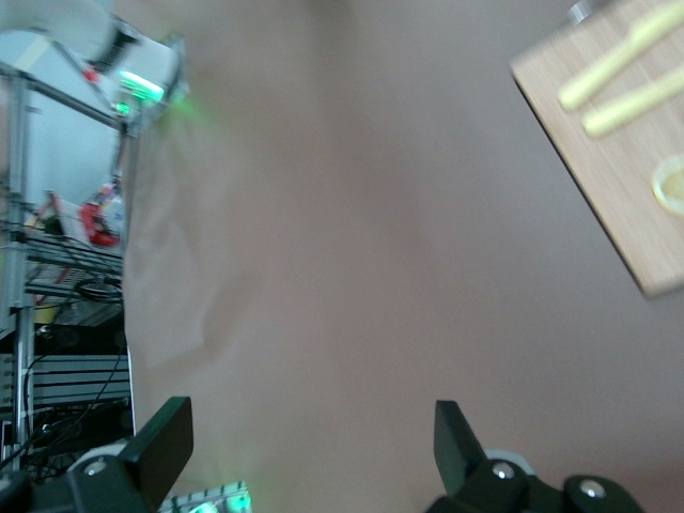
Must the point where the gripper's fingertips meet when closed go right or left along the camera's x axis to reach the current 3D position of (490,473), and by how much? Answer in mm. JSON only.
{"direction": "right", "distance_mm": 47}

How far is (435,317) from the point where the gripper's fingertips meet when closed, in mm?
406

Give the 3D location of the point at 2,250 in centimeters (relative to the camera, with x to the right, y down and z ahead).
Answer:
(-108.4, -2.4, 129.8)

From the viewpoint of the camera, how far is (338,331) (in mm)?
616

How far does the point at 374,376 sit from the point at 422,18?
55.7 cm

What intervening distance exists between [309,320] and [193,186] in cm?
41.0

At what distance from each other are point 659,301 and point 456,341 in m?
0.220

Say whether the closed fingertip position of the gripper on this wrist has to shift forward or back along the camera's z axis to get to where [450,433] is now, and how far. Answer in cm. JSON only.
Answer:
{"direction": "back", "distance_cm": 3.9}

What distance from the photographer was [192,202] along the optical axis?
844mm

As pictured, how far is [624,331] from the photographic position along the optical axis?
44.2 cm

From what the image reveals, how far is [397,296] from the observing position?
58.1 cm

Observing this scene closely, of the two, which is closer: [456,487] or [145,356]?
[456,487]

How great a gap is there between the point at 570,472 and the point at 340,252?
1.312ft

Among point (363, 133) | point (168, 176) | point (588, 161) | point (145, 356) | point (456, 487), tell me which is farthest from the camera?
point (168, 176)

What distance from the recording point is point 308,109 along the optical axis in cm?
73.7

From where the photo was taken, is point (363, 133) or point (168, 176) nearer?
point (363, 133)

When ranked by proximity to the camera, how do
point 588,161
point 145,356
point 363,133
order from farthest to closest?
point 145,356 → point 363,133 → point 588,161

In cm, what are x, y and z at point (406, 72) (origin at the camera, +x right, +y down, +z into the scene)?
(9.7, -29.2, 64.7)

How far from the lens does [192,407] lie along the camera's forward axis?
2.394ft

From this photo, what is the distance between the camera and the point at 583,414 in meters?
0.446

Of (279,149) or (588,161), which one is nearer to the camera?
(588,161)

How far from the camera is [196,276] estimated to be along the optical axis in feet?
2.602

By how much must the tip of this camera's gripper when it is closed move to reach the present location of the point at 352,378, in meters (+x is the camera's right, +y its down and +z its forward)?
(0.021, 0.112, 0.426)

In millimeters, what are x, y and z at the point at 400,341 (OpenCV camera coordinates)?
(76, 114, 566)

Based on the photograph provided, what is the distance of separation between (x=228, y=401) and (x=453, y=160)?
527mm

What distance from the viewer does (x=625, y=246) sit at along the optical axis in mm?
448

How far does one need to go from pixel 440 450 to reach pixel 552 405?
15.44 inches
